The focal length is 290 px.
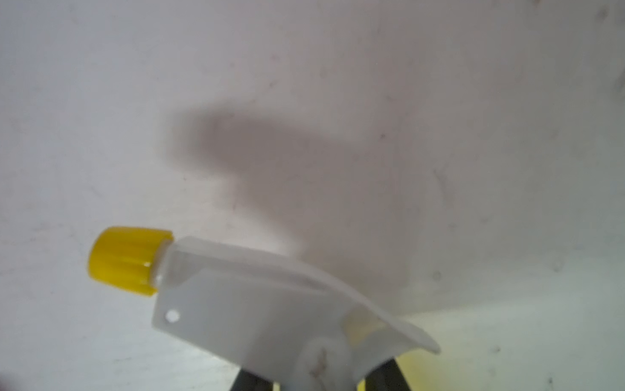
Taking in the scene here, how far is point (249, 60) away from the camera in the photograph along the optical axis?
87 millimetres

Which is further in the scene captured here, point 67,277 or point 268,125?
point 67,277

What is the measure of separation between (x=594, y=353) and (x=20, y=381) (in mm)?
222

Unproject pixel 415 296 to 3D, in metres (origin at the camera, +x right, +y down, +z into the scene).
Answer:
(0.036, 0.033, 0.100)

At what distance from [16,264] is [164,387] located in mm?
70

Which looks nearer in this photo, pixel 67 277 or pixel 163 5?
pixel 163 5

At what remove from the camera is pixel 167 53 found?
89 millimetres

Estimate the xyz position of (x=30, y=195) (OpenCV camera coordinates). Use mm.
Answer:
(-98, 0, 105)

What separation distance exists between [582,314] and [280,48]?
12.9 cm

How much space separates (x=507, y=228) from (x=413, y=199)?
0.105 ft

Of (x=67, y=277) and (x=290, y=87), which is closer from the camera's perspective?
(x=290, y=87)

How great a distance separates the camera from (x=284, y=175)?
0.309ft

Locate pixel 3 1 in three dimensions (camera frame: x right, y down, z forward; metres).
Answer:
(-0.094, -0.055, 0.090)

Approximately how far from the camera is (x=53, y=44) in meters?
0.091

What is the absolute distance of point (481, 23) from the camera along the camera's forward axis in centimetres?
7.9

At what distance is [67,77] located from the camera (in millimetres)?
93

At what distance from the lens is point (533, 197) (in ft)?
0.288

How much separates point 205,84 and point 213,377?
0.334 feet

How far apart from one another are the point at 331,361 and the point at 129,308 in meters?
0.087

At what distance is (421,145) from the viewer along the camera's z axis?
0.288ft

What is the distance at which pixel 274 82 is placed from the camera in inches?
3.46
